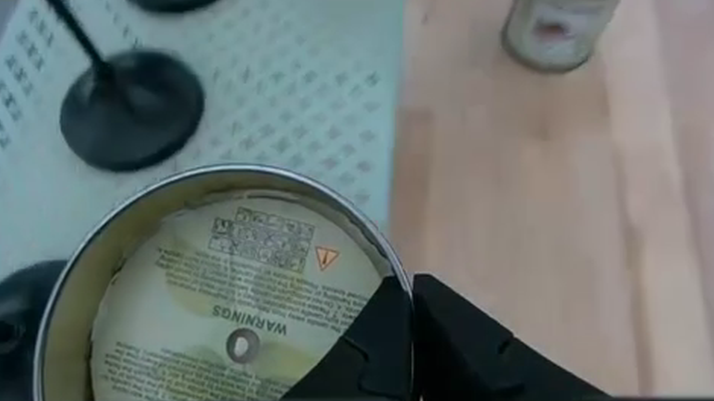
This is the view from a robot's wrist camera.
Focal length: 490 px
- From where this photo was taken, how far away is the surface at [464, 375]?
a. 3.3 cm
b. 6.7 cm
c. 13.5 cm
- b
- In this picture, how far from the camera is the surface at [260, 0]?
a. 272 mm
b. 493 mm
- a
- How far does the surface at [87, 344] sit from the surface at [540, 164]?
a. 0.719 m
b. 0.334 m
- b
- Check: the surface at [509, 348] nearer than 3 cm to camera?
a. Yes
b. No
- b
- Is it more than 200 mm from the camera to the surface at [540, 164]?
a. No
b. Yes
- b
